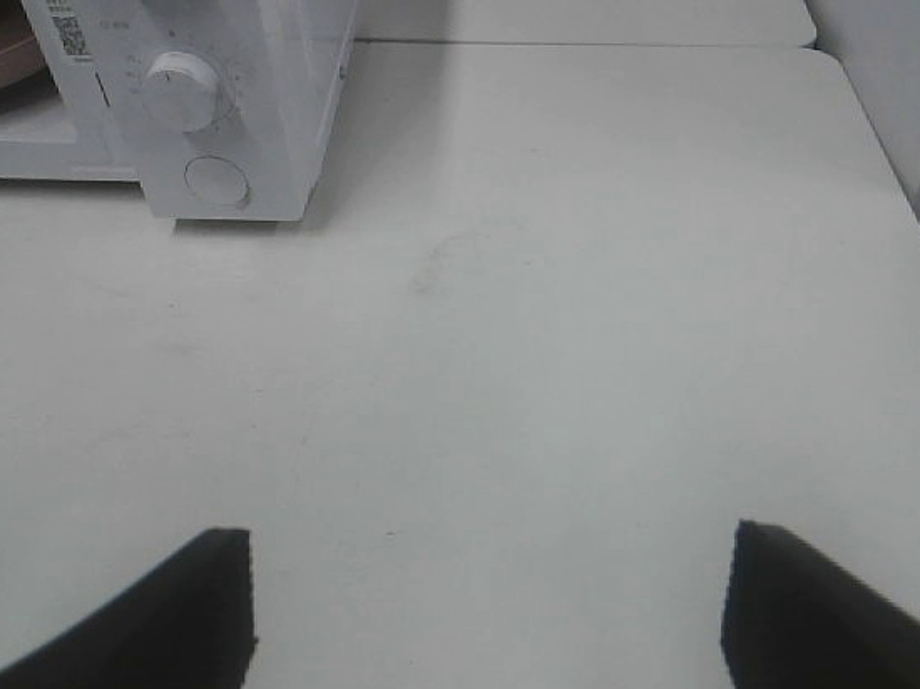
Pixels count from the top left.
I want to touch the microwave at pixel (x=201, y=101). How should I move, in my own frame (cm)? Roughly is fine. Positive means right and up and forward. [-14, 5, 36]
